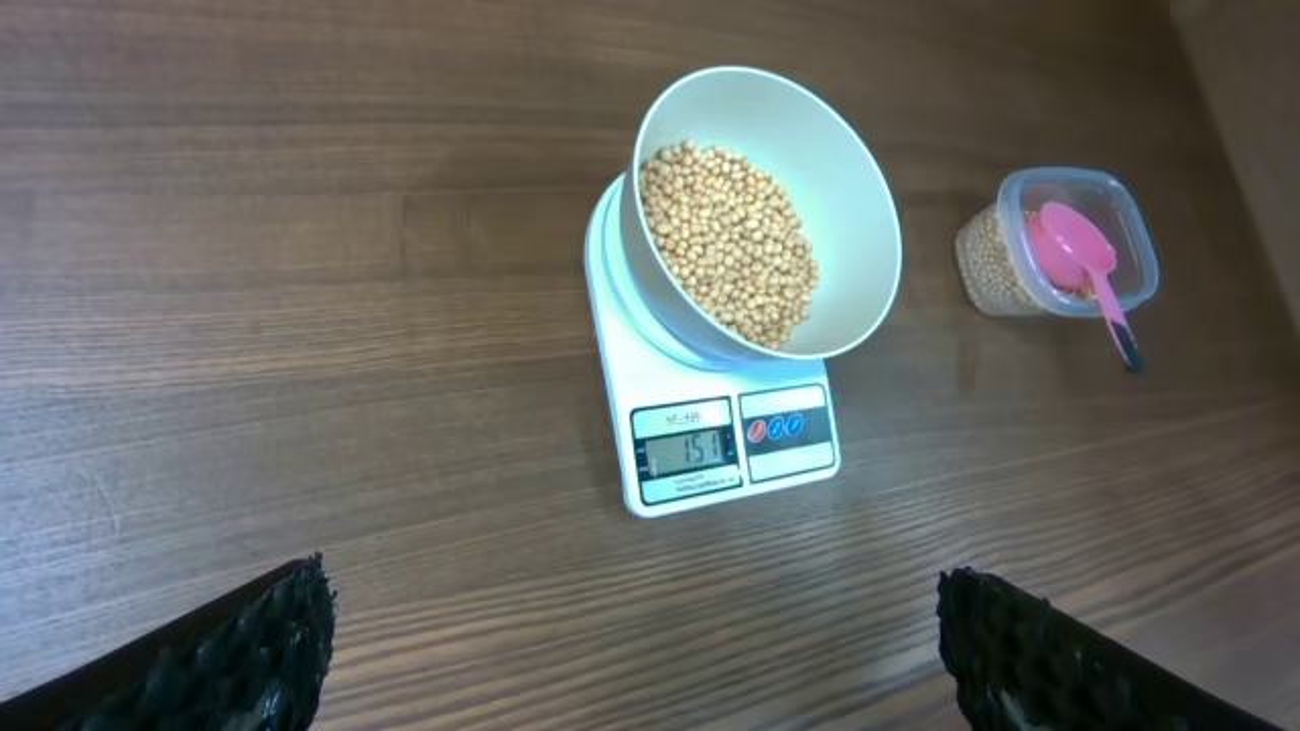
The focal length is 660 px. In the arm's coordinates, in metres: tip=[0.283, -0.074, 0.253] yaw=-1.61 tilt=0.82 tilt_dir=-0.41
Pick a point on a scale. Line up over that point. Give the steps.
Scale: at (724, 423)
Spot straight below the gripper: (454, 572)
Error right in the picture ≈ 0.148 m
Error up in the picture ≈ 0.088 m
Picture right, in the arm's axes = (cos(yaw), sin(yaw)) = (cos(-1.61), sin(-1.61)) = (-0.039, -0.999)
Picture up, in the arm's axes = (-sin(yaw), cos(yaw)) = (0.999, -0.039)
Move = error right · picture right + error up · picture up = 0.148 · (-0.039, -0.999) + 0.088 · (0.999, -0.039) = (0.082, -0.151) m
Target = tip + move = (0.283, -0.074) + (0.082, -0.151) = (0.365, -0.225) m
Length of the move = √(0.082² + (-0.151)²) = 0.172 m
Lined up before the move (within 0.02 m)? 0.172 ≥ 0.02, so no
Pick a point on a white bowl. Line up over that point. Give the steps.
White bowl: at (734, 108)
Spot straight below the gripper: (454, 572)
Error right in the picture ≈ 0.124 m
Error up in the picture ≈ 0.259 m
Picture right, in the arm's axes = (cos(yaw), sin(yaw)) = (cos(-1.61), sin(-1.61)) = (-0.039, -0.999)
Picture up, in the arm's axes = (-sin(yaw), cos(yaw)) = (0.999, -0.039)
Move = error right · picture right + error up · picture up = 0.124 · (-0.039, -0.999) + 0.259 · (0.999, -0.039) = (0.254, -0.134) m
Target = tip + move = (0.283, -0.074) + (0.254, -0.134) = (0.537, -0.208) m
Length of the move = √(0.254² + (-0.134)²) = 0.287 m
Lined up before the move (within 0.02 m)? 0.287 ≥ 0.02, so no
